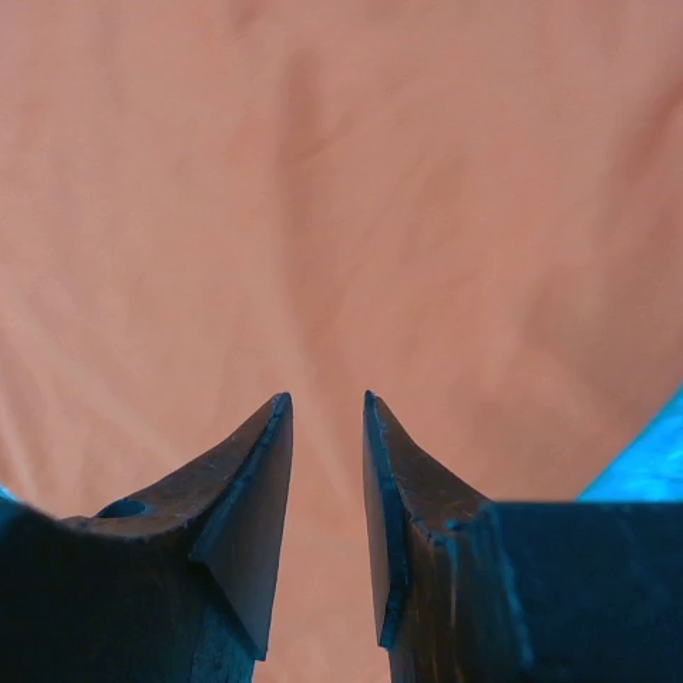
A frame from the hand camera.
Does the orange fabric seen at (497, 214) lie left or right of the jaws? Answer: right
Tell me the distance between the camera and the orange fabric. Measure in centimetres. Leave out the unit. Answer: 21.6
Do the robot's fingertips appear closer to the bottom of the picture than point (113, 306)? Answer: yes
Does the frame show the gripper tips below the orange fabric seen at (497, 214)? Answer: yes
